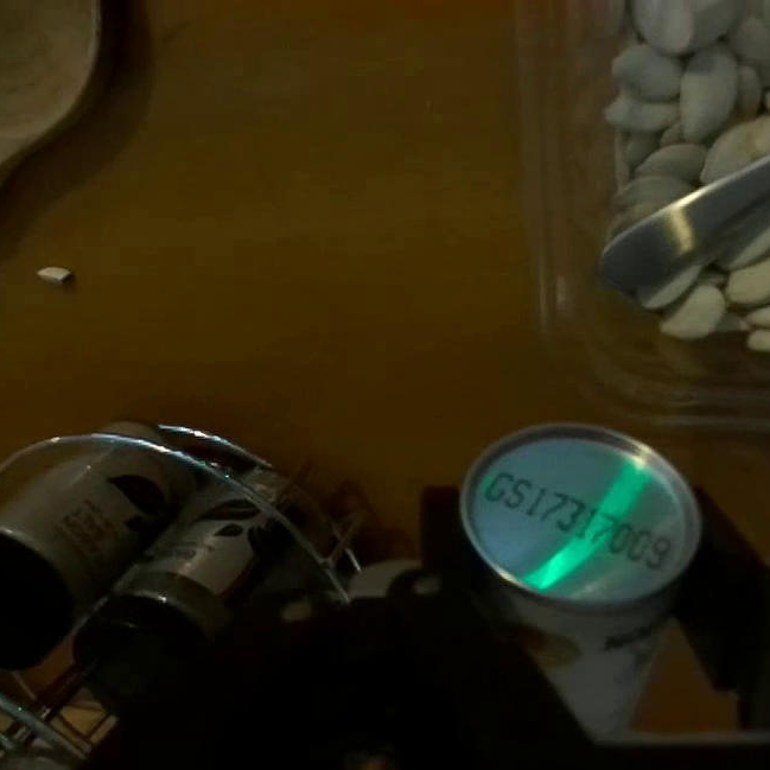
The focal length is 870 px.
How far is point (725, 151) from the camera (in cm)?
19.6
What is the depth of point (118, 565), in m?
0.277
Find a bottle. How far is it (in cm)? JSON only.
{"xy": [580, 514], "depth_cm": 14.3}
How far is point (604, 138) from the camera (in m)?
0.242
